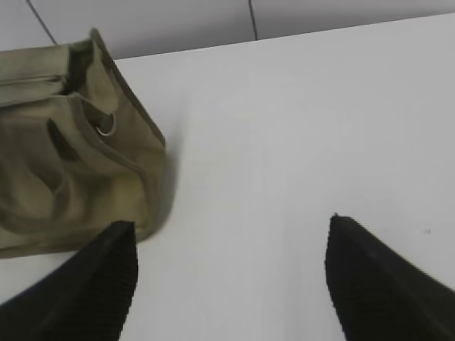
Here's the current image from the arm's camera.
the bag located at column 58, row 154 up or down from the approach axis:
Down.
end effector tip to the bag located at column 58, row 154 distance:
29 cm.
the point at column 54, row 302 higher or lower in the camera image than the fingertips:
Lower.
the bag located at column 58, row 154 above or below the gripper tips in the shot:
Above.
